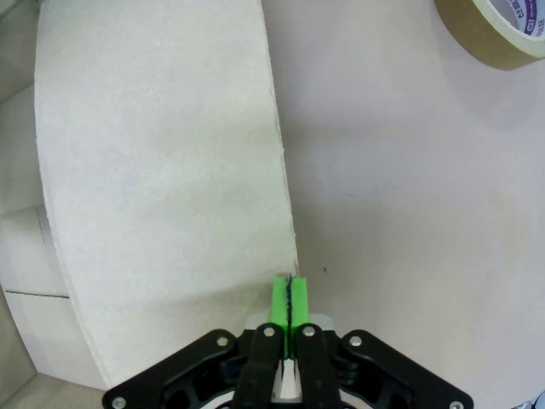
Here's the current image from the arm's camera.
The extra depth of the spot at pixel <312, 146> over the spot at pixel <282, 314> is 9 centimeters.
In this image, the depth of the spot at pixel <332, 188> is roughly 21 centimeters.
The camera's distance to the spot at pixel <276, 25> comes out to 19 centimeters.
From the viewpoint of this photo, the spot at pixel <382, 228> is 22 centimeters away.
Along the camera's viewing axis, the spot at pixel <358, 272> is 22 centimeters out.
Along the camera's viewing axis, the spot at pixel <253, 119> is 14 centimeters out.
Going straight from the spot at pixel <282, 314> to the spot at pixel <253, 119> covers 9 centimeters.
